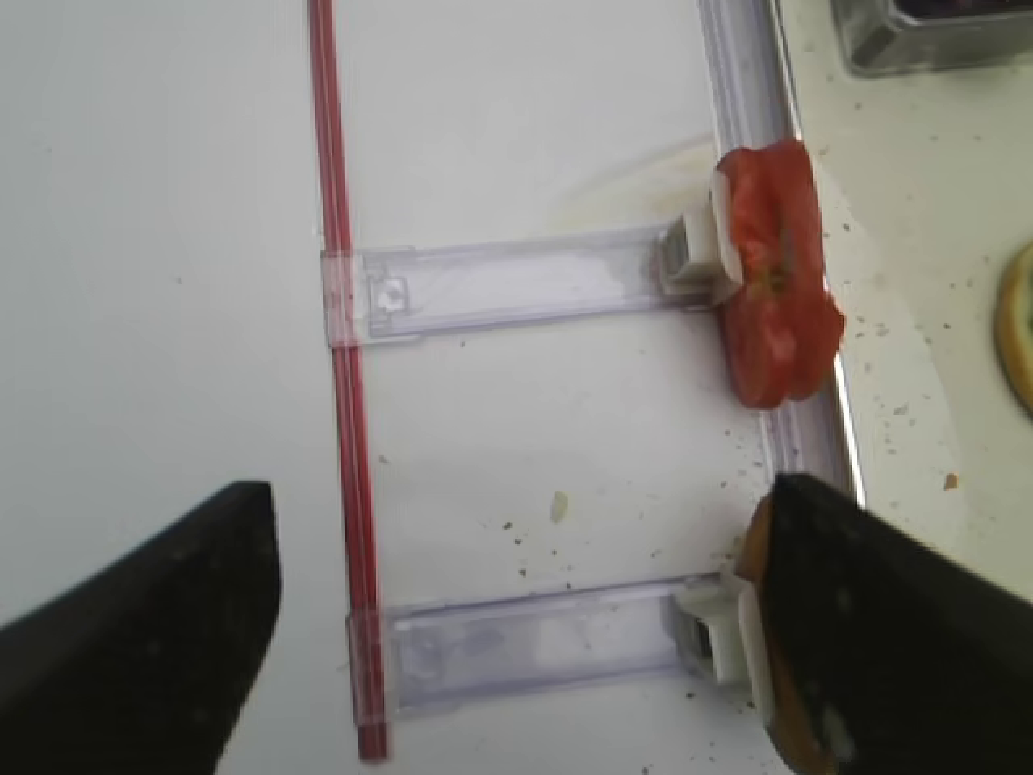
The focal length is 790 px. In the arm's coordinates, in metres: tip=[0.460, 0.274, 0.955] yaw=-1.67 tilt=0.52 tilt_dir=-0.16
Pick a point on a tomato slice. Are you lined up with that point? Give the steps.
Tomato slice: pixel (783, 323)
Where the gripper would land: (499, 492)
Error right in the image ≈ 0.094 m
Error up in the image ≈ 0.057 m
Image right, in the arm's axes = (cos(yaw), sin(yaw)) = (cos(-1.67), sin(-1.67)) = (-0.099, -0.995)
Image up, in the arm's axes = (-sin(yaw), cos(yaw)) = (0.995, -0.099)
Move = error right * image right + error up * image up = 0.094 * (-0.099, -0.995) + 0.057 * (0.995, -0.099) = (0.047, -0.099) m
Target = tip + move = (0.460, 0.274) + (0.047, -0.099) = (0.507, 0.175) m
Distance to move = sqrt(0.047^2 + (-0.099)^2) = 0.110 m
Lined up (within 0.02 m)? 0.110 >= 0.02, so no
